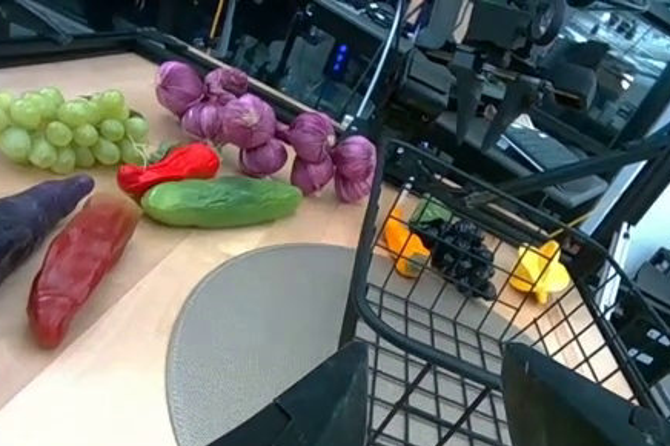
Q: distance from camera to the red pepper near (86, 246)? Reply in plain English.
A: It's about 297 mm away.
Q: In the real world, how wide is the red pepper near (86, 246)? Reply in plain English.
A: Around 34 mm, I'd say.
